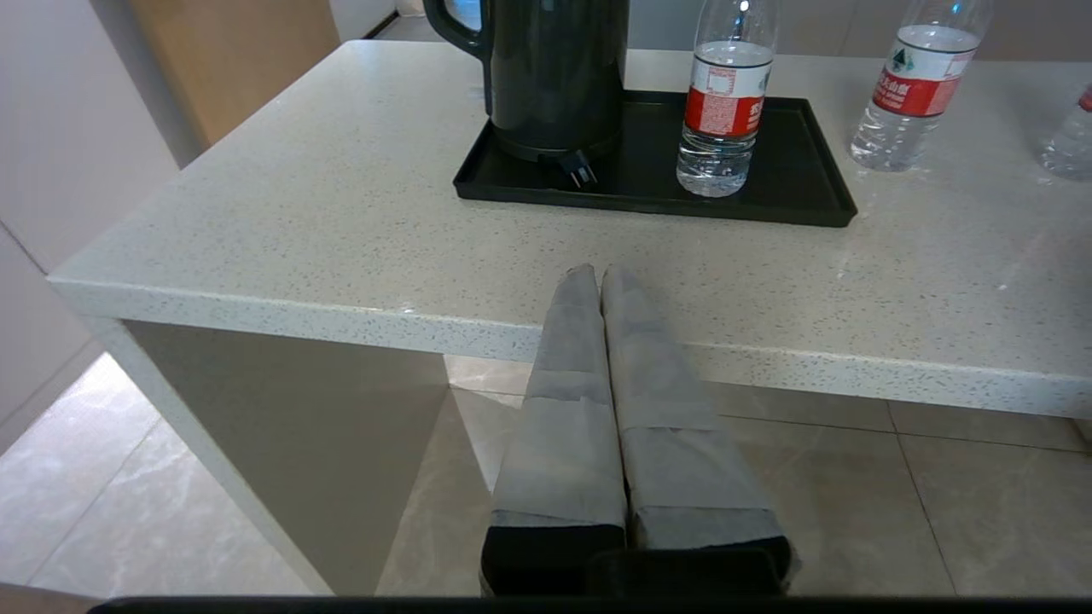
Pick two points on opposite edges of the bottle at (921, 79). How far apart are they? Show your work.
Physical size ≈ 6.3 cm
Opposite edges: (885, 64), (953, 94)
Size in the image = √((953 − 885)² + (94 − 64)²) = 74 px
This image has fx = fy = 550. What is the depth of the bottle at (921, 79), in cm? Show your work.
Depth = focal length × physical size ÷ size in the image = 550 × 6.3 ÷ 74 = 46.8 cm
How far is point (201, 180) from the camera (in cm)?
55.1
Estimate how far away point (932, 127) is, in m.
0.505
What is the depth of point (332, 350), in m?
0.835
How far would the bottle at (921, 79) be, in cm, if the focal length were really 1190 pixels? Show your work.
Depth = focal length × physical size ÷ size in the image = 1190 × 6.3 ÷ 74 = 101.3 cm
